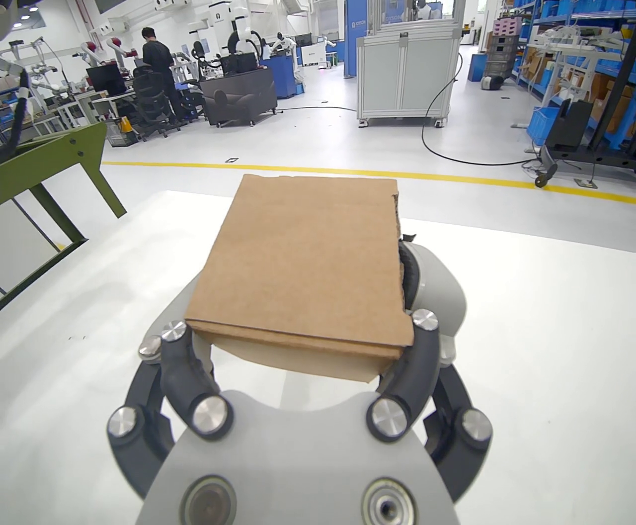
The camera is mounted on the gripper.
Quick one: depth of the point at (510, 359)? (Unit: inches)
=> 8.5
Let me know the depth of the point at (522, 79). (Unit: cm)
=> 361.8
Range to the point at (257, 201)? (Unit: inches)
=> 4.4
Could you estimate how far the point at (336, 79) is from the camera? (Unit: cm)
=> 539.7
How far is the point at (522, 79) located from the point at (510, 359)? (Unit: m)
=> 5.745
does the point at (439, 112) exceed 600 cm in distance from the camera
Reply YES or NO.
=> NO
